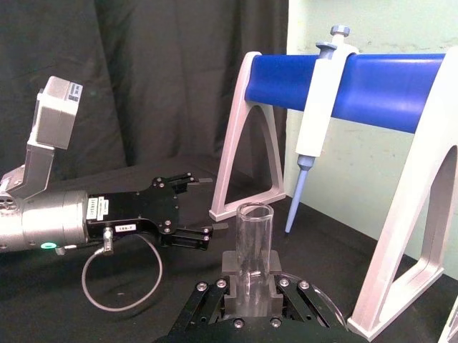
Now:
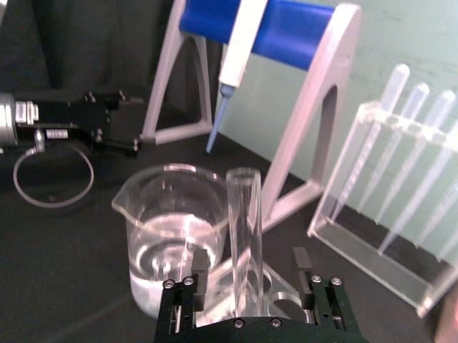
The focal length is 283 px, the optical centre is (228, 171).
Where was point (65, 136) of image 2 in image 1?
[133, 229]
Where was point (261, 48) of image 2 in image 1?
[343, 112]
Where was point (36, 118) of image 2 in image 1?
[106, 213]
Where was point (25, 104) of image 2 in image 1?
[96, 200]
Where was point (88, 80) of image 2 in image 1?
[159, 154]
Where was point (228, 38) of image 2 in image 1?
[303, 106]
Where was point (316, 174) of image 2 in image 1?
[431, 251]
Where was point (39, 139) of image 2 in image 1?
[108, 237]
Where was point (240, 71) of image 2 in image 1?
[321, 142]
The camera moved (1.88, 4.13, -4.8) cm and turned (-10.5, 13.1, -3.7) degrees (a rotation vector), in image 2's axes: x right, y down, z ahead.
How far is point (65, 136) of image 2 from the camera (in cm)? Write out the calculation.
Same point in image 1: (133, 229)
Lens distortion: small
With the camera's turn undone = (133, 229) rotated by (10.5, -13.1, 3.7) degrees = (54, 171)
Parallax in y = 171 - 136 = 35 px
Pixels from centre = 171 - 171 = 0 px
Depth = (focal length × move down - pixels from centre × move ahead) / parallax = (283 × 4.13 - 0 × (-4.8)) / 35 = (1168.79 - 0) / 35 = 1168.79 / 35 = 33.4 cm
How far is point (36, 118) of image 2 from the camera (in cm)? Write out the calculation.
Same point in image 1: (106, 213)
Lens distortion: small
With the camera's turn undone = (106, 213) rotated by (10.5, -13.1, 3.7) degrees = (20, 152)
Parallax in y = 152 - 118 = 34 px
Pixels from centre = 152 - 171 = -19 px
Depth = (focal length × move down - pixels from centre × move ahead) / parallax = (283 × 4.13 - (-19) × (-4.8)) / 34 = (1168.79 - 91.2) / 34 = 1077.59 / 34 = 31.7 cm
